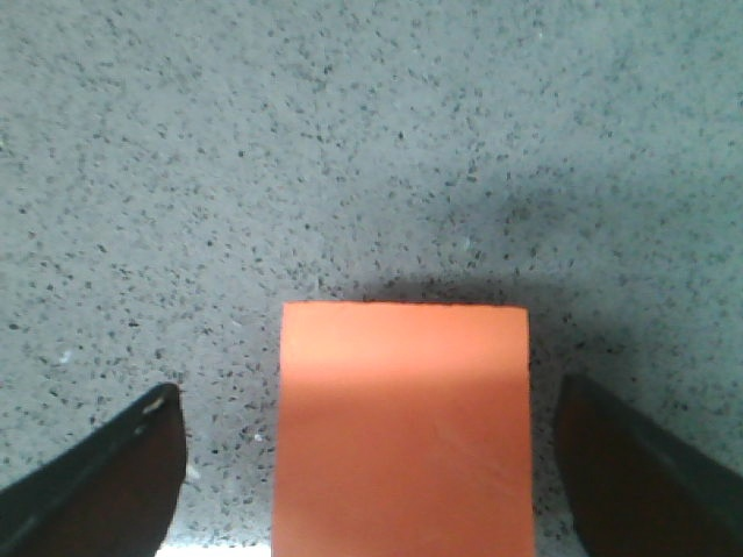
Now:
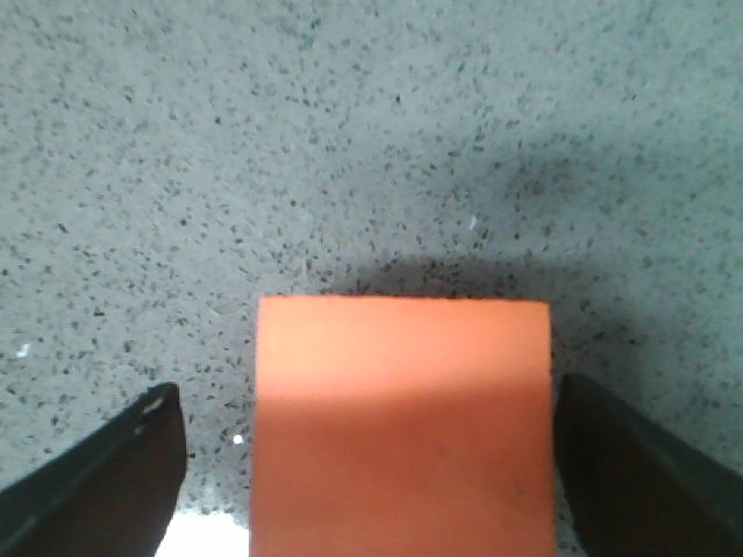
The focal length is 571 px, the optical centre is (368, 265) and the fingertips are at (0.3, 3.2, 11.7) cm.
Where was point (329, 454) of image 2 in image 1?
[341, 434]
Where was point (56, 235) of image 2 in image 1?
[96, 254]
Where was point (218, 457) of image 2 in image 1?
[237, 453]
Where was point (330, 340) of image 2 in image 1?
[343, 338]
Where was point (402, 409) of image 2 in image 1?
[403, 396]
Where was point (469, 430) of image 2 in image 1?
[460, 413]
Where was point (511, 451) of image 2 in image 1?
[495, 431]
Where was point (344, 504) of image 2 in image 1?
[354, 476]
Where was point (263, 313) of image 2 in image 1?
[286, 315]
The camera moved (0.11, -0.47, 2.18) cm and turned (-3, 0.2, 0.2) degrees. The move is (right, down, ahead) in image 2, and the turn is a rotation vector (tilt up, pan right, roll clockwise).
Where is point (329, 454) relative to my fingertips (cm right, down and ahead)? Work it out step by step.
In image 1: (341, 434)
Lens distortion: small
With the camera's turn undone = (341, 434) rotated by (3, -0.2, -0.2) degrees = (340, 402)
Disparity in y = 402 − 454 = -52 px
Pixels from centre = 402 − 265 = 137 px
Depth = (focal length × move down − pixels from centre × move ahead) ÷ disparity = (571 × (-0.47) − 137 × 2.18) ÷ (-52) = (-268.37 − 298.66) ÷ (-52) = -567.03 ÷ (-52) = 10.9 cm
Right of the camera = (x − centre x) × depth ÷ focal length = (329 − 368) × 10.9 ÷ 571 = -0.7 cm
Down from the camera = (y − centre y) × depth ÷ focal length = (454 − 265) × 10.9 ÷ 571 = 3.6 cm
From the fingertips = (right, down, depth) − fingertips = (-0.7, 3.6, 10.9) − (0.3, 3.2, 11.7) = (-1.0, 0.4, -0.8) cm
Between the fingers? yes
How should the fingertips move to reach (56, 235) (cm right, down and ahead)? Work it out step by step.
In image 1: (96, 254)
Lens distortion: small
With the camera's turn undone = (96, 254) rotated by (3, -0.2, -0.2) degrees = (93, 225)
Disparity in x = 93 − 56 = 37 px
Pixels from centre = 93 − 368 = -275 px
Depth = (focal length × move right − pixels from centre × move ahead) ÷ disparity = (571 × 0.11 − (-275) × 2.18) ÷ 37 = (62.81 − (-599.5)) ÷ 37 = 662.31 ÷ 37 = 17.9 cm
Right of the camera = (x − centre x) × depth ÷ focal length = (56 − 368) × 17.9 ÷ 571 = -9.8 cm
Down from the camera = (y − centre y) × depth ÷ focal length = (235 − 265) × 17.9 ÷ 571 = -0.9 cm
From the fingertips = (right, down, depth) − fingertips = (-9.8, -0.9, 17.9) − (0.3, 3.2, 11.7) = (-10.1, -4.1, 6.2) cm
Between the fingers? no
